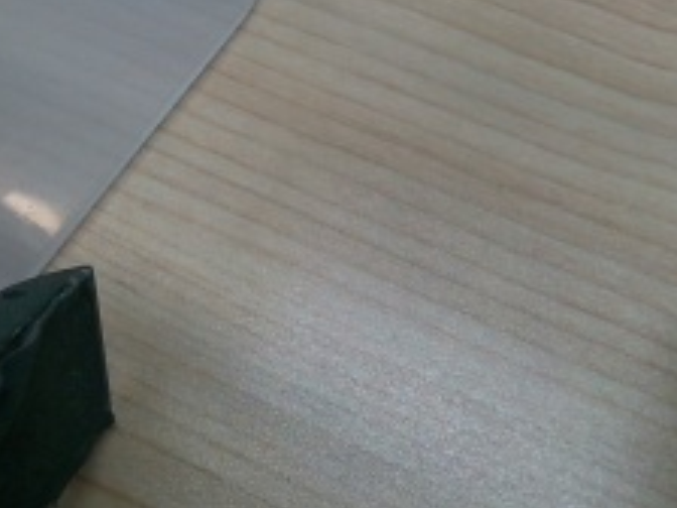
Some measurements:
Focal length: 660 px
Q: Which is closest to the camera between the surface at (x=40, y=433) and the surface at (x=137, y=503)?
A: The surface at (x=40, y=433).
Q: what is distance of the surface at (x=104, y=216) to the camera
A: 115 millimetres.
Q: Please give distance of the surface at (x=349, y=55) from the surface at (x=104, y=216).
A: 55 millimetres.
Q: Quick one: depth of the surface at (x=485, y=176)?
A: 116 millimetres.
